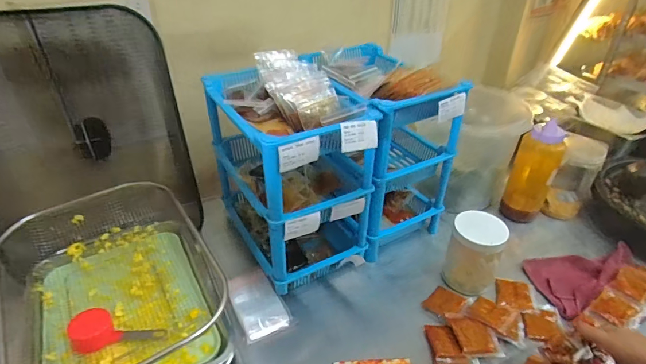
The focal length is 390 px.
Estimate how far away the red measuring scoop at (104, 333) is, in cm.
55.8
